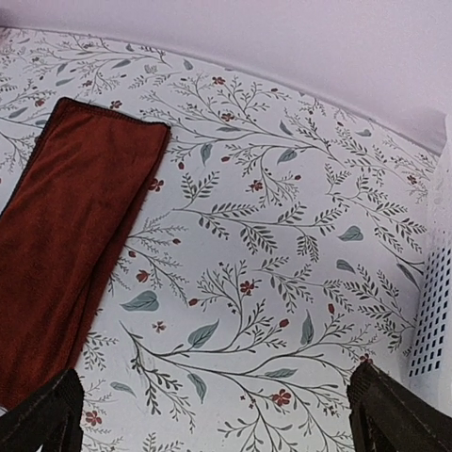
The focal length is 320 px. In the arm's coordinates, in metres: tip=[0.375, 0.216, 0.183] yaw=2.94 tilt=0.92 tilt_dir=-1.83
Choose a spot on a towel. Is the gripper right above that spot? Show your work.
Towel: pixel (21, 310)
Going straight down, the gripper lands at: (200, 382)
Error right in the image ≈ -0.166 m
Error up in the image ≈ 0.052 m
Image right, in the arm's axes = (cos(yaw), sin(yaw)) = (cos(2.94), sin(2.94)) = (-0.980, 0.200)
Image up, in the arm's axes = (-sin(yaw), cos(yaw)) = (-0.200, -0.980)
Move = error right · image right + error up · image up = -0.166 · (-0.980, 0.200) + 0.052 · (-0.200, -0.980) = (0.152, -0.084) m
New position = tip + move = (0.375, 0.216) + (0.152, -0.084) = (0.527, 0.132) m
Length of the move = √(0.152² + (-0.084)²) = 0.174 m
Lined up (within 0.02 m)? 0.174 ≥ 0.02, so no
